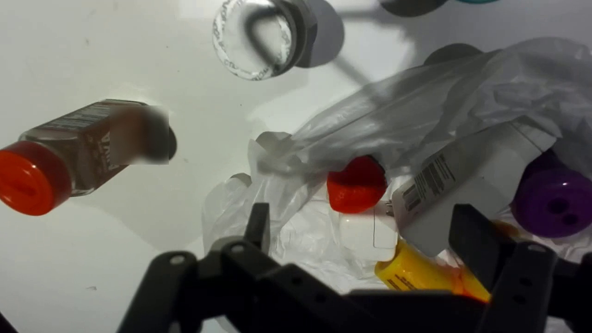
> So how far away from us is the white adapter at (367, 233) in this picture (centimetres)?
~27 centimetres
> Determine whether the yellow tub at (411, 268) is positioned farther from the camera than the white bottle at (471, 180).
Yes
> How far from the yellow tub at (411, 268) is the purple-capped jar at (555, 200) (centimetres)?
~11 centimetres
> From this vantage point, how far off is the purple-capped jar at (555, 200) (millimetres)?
~200 millimetres
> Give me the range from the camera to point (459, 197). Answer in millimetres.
~211 millimetres
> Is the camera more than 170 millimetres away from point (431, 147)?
Yes
